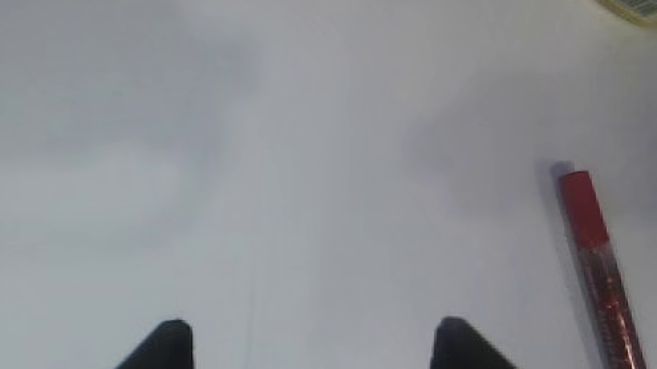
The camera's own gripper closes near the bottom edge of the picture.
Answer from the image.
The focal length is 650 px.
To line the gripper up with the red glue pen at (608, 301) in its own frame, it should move 12.9 cm right and 7.4 cm down.
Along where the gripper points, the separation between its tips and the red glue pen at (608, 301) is 14.8 cm.
